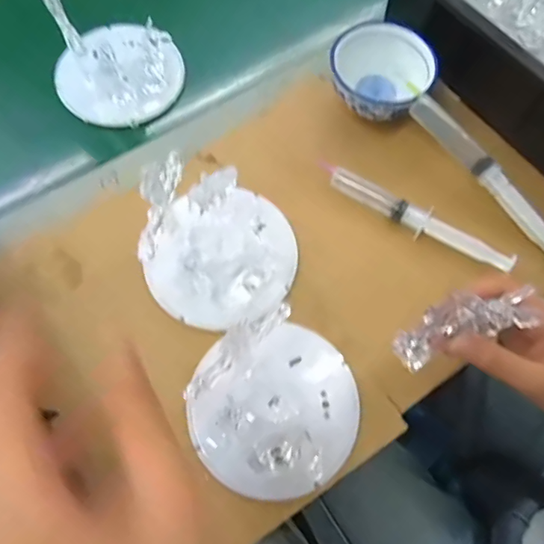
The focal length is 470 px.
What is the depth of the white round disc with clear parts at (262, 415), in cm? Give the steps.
Opposite edges: (210, 349), (335, 474)
True size ≈ 13.5 cm
Size in pixels = √((335 − 210)² + (474 − 349)²) = 177 px
Distance = focal length × true size ÷ size in pixels = 470 × 13.5 ÷ 177 = 35.8 cm
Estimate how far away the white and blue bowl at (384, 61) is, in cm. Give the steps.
Opposite edges: (330, 70), (437, 70)
True size ≈ 10.4 cm
Size in pixels = 437 − 330 = 107 px
Distance = focal length × true size ÷ size in pixels = 470 × 10.4 ÷ 107 = 45.7 cm
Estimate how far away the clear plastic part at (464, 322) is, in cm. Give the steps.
Opposite edges: (392, 346), (535, 293)
True size ≈ 9.3 cm
Size in pixels = √((535 − 392)² + (346 − 293)²) = 153 px
Distance = focal length × true size ÷ size in pixels = 470 × 9.3 ÷ 153 = 28.6 cm
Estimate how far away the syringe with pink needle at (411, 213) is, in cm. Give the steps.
Opposite edges: (330, 176), (512, 269)
True size ≈ 18.4 cm
Size in pixels = √((512 − 330)² + (269 − 176)²) = 204 px
Distance = focal length × true size ÷ size in pixels = 470 × 18.4 ÷ 204 = 42.4 cm
